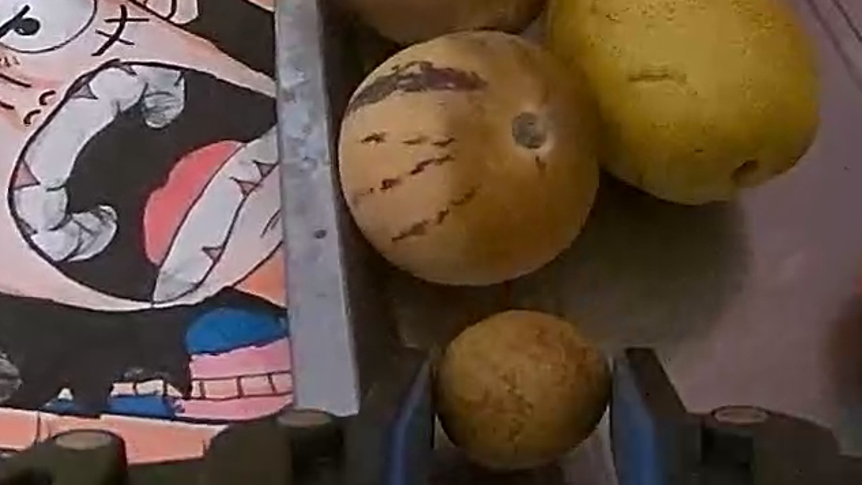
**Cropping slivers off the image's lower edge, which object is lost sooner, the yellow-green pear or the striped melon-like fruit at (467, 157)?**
the striped melon-like fruit

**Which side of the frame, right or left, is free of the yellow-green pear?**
left

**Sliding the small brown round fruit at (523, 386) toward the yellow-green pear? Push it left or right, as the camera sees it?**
right

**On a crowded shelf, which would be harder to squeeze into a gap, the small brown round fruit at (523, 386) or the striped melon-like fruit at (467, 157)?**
the striped melon-like fruit

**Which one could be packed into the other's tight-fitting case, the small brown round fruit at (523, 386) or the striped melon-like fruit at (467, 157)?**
the small brown round fruit

